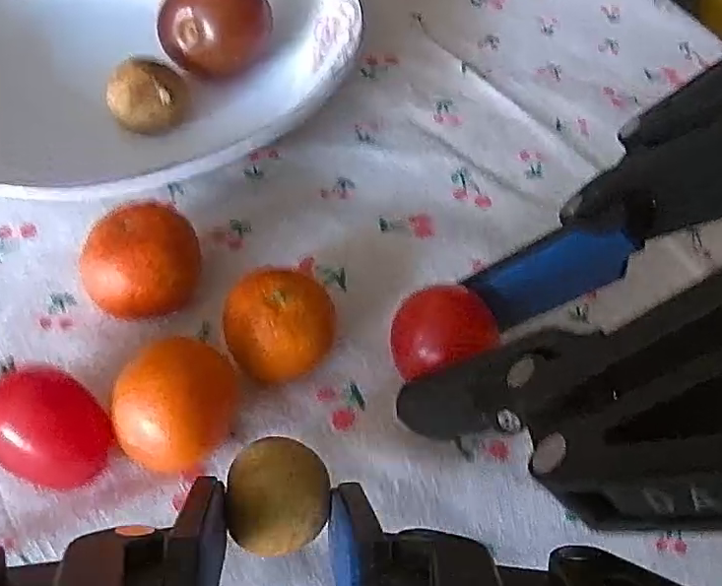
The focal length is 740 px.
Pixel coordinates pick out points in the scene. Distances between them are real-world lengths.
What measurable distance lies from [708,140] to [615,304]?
0.088 m

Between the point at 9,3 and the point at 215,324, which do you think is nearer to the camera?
the point at 215,324

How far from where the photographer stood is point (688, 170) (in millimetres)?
150

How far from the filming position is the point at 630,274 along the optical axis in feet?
0.759

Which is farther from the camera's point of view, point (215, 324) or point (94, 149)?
point (94, 149)

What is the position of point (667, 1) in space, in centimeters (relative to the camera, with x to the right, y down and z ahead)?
(16.2, -15.0, 33.6)

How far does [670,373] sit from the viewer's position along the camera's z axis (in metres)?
0.106

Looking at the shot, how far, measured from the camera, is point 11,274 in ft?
0.690

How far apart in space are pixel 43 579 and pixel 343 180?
0.180m

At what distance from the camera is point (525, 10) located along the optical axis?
0.318 meters

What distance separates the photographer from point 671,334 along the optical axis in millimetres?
112

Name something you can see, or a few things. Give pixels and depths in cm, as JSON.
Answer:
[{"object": "small olive-brown fruit", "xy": [279, 496], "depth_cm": 14.1}, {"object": "small brown fruit", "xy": [148, 95], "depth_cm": 23.1}, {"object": "oval red tomato", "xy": [44, 427], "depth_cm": 15.7}, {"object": "cherry-print cloth", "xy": [471, 58], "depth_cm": 29.2}, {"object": "dark round tomato", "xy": [215, 24], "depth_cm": 23.9}]

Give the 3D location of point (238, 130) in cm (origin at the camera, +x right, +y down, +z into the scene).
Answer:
(-4.1, -5.6, 24.4)

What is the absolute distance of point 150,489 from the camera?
0.568 feet

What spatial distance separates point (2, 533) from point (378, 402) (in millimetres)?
105

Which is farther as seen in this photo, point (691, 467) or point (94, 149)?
point (94, 149)

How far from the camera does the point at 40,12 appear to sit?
279 mm

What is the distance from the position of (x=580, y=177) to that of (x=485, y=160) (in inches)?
1.40
